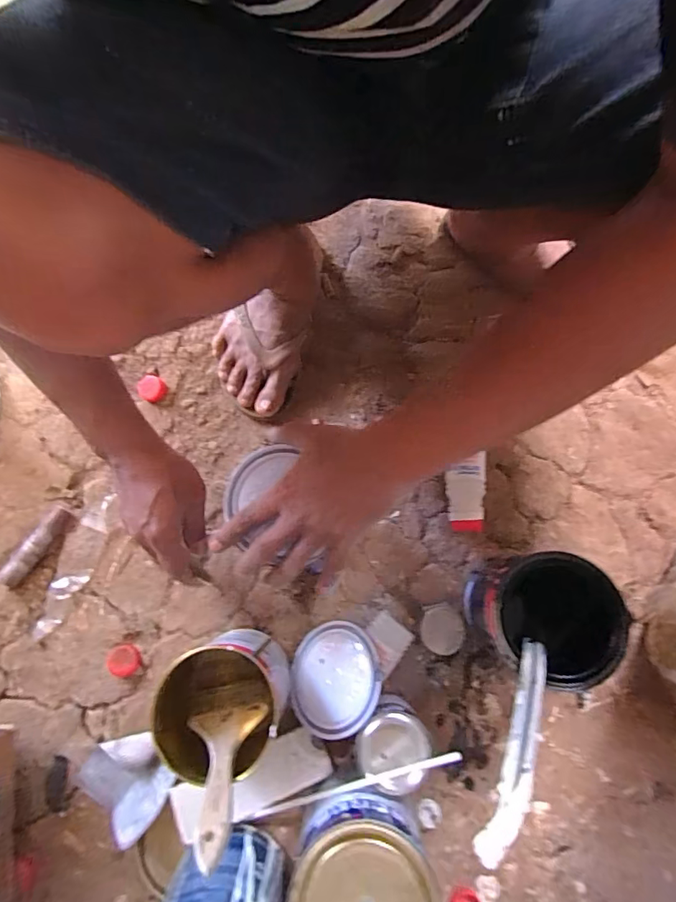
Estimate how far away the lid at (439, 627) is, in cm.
50.2
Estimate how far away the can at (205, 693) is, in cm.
44.9
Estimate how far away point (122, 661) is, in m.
0.491
